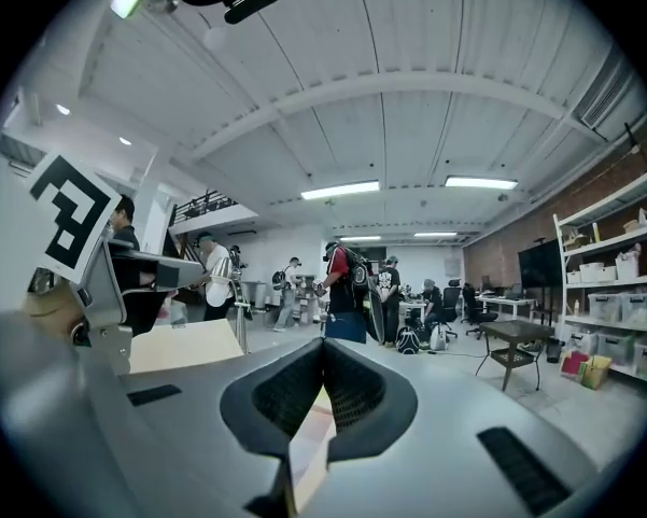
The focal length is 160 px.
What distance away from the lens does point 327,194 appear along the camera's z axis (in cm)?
248.6

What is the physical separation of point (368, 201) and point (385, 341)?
285.9 centimetres

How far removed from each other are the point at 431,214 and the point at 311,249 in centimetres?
337.7

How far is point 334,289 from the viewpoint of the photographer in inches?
61.28

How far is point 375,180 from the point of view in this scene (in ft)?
6.89

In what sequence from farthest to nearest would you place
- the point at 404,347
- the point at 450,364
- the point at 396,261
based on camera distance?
1. the point at 396,261
2. the point at 404,347
3. the point at 450,364

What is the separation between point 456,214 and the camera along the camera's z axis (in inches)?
135.72

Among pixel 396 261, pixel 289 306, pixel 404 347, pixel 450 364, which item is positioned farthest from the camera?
pixel 289 306

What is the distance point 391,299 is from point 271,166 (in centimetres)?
299.5

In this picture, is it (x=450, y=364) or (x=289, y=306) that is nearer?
(x=450, y=364)

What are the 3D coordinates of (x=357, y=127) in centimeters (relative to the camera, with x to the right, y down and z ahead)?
(40.8, -158.1, 163.5)

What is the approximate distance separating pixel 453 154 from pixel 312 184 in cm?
238.4

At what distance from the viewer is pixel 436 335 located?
7.300ft

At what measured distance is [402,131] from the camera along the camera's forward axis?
159.5cm

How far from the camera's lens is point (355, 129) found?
1673mm

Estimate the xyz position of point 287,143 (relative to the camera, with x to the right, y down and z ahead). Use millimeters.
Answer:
(-487, -1572, 1942)

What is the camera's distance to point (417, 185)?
2621mm

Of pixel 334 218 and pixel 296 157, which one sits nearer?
pixel 296 157

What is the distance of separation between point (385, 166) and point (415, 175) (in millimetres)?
566

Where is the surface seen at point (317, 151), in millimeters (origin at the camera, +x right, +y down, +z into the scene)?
(-95, -1527, 2077)

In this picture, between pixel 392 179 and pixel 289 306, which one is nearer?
pixel 392 179

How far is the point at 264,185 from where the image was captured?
295.9 centimetres

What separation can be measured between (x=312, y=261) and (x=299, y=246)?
2.010ft
